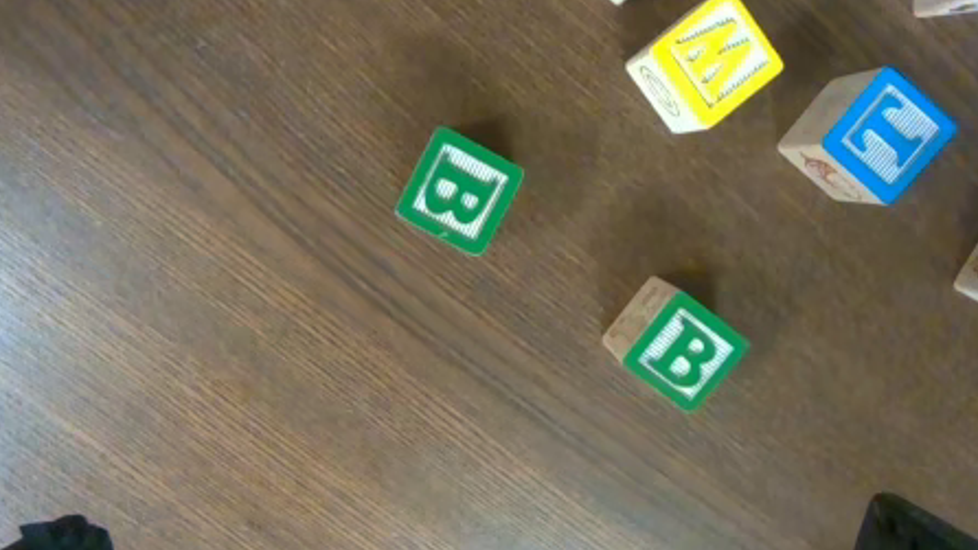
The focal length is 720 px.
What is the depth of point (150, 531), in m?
0.269
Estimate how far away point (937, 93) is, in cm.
24.2
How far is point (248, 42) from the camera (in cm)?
23.8
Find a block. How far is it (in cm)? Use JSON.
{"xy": [871, 132], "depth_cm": 21.3}
